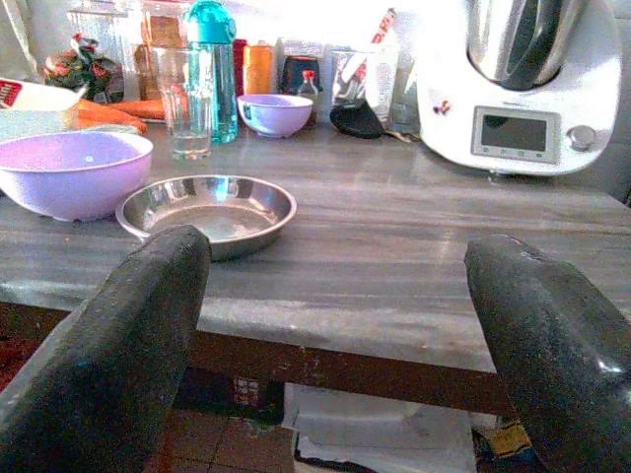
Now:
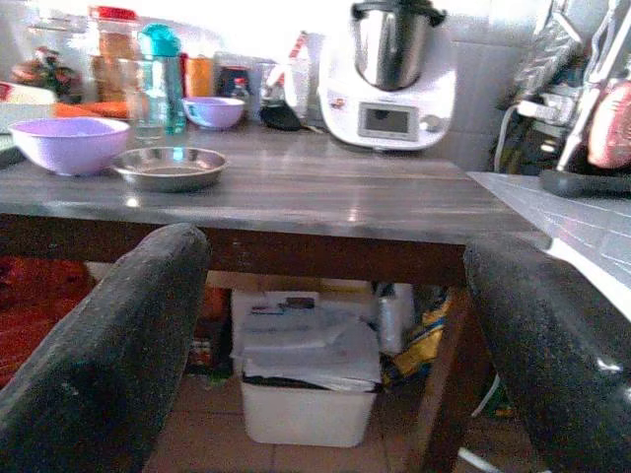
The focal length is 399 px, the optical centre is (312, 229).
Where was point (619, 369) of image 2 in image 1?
on the gripper
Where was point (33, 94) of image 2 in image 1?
[48, 96]
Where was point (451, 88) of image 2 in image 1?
[612, 86]
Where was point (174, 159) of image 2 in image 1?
[215, 195]
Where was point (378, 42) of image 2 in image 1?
[503, 22]
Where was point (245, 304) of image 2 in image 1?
hidden
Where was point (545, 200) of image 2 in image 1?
out of view
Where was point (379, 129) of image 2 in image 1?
[501, 145]
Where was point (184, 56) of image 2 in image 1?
[242, 43]
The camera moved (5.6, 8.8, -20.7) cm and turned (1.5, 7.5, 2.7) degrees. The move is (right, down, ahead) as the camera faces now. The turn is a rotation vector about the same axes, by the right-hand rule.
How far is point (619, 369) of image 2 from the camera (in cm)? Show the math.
In image 1: it moves with the camera, so can't triangulate
Depth by eye ≈ 5.6 cm
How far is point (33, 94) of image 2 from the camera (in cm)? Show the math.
In image 1: (48, 96)
Lens distortion: small
With the camera's turn undone = (48, 96) rotated by (-1.5, -7.5, -2.7) degrees = (-39, 109)
Shift in x = -39 − 33 = -72 px
Pixels from centre = -39 − 312 = -351 px
Depth = (focal length × move right − pixels from centre × move ahead) ÷ shift = (399 × 5.6 − (-351) × (-20.7)) ÷ (-72) = (2234.4 − 7265.7) ÷ (-72) = -5031.3 ÷ (-72) = 69.9 cm
